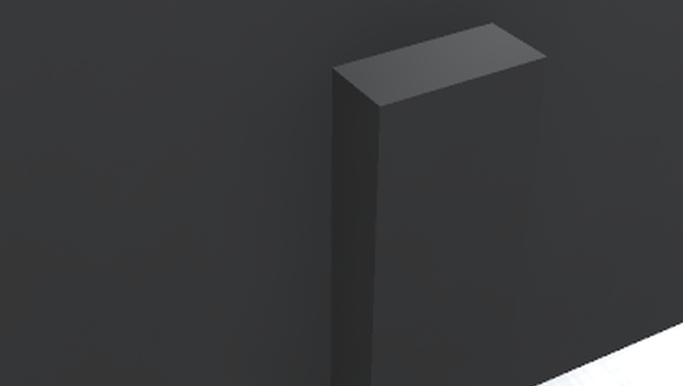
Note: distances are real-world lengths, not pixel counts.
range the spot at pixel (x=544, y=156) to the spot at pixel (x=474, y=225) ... 56 millimeters
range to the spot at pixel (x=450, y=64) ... 299 millimeters
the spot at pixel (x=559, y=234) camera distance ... 393 millimeters
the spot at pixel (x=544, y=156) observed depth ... 367 millimeters
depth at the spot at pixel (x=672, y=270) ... 444 millimeters
